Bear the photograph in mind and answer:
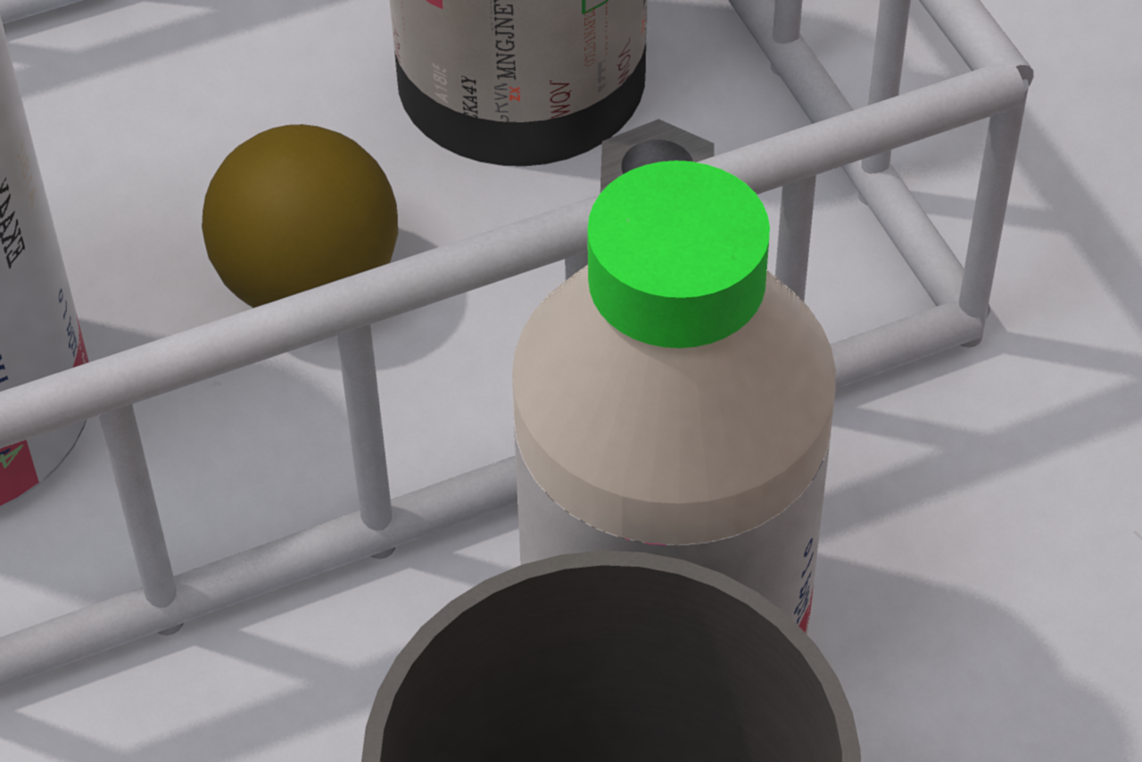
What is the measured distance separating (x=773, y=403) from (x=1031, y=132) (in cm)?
19.7

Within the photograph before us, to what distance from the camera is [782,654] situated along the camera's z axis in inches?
16.90

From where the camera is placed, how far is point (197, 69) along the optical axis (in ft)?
2.04

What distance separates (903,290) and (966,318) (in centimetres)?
2.3

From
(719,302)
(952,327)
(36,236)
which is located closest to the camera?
(719,302)

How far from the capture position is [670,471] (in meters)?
0.43

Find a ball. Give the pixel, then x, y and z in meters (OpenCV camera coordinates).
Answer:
[297,213], at (-0.058, -0.035, 0.540)

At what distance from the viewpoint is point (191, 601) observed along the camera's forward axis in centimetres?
51.5

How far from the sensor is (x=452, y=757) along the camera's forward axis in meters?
0.46

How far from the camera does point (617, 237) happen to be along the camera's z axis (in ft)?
1.38

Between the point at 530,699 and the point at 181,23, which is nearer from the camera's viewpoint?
the point at 530,699

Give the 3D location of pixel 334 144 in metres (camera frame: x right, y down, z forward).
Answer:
(-0.051, -0.051, 0.549)

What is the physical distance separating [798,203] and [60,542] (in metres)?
0.17

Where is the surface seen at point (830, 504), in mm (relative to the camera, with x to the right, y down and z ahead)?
(55, 26, 539)

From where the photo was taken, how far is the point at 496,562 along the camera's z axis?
1.742ft

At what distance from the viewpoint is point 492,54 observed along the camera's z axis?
1.875ft

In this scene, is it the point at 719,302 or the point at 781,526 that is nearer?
the point at 719,302

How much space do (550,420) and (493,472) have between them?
0.307ft
